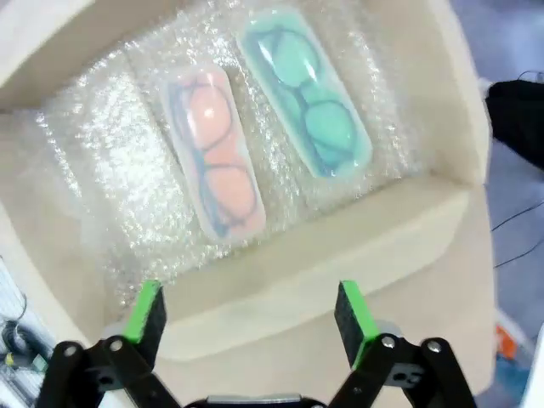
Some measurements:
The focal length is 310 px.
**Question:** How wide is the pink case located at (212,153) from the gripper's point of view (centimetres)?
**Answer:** 6.5 cm

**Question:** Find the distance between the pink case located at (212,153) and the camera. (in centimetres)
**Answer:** 27.9 cm

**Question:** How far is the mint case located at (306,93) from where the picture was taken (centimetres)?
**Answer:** 24.3 cm

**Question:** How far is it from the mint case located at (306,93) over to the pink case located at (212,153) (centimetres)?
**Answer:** 10.1 cm

